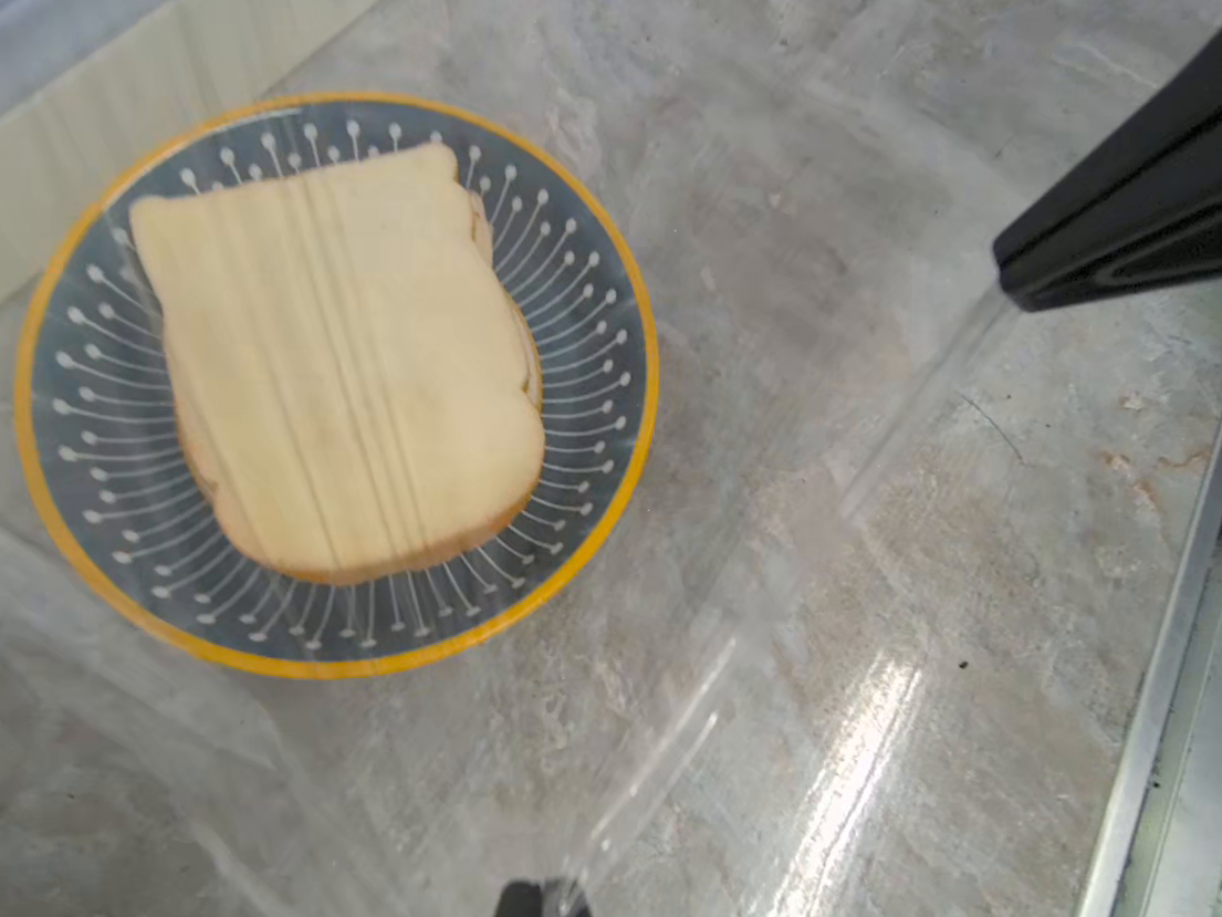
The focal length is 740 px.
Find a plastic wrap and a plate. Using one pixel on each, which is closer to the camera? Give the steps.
Plastic wrap: at (805, 216), depth ≈ 32.1 cm
Plate: at (119, 501), depth ≈ 23.3 cm
Depths: 23.3 < 32.1
Closer: plate
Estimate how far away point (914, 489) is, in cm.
27.7
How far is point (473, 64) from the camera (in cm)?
33.3
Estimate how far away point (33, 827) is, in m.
0.214
